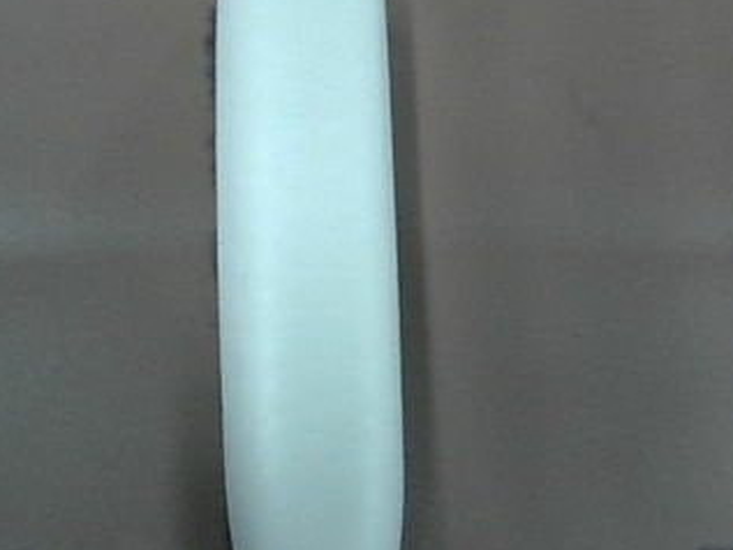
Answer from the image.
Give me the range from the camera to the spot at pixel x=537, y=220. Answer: The distance from the camera to the spot at pixel x=537, y=220 is 11.9 inches.
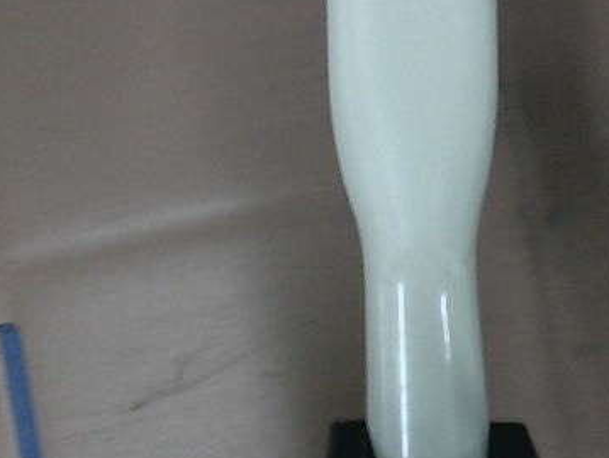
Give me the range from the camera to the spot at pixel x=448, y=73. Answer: The distance from the camera to the spot at pixel x=448, y=73 is 6.4 inches.
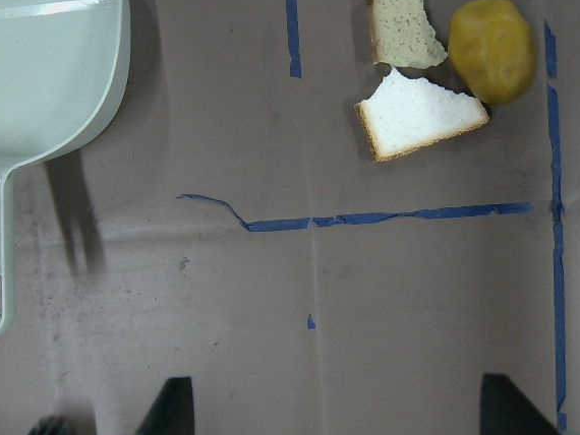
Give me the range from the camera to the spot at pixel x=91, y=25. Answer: The distance from the camera to the spot at pixel x=91, y=25 is 16.9 inches.
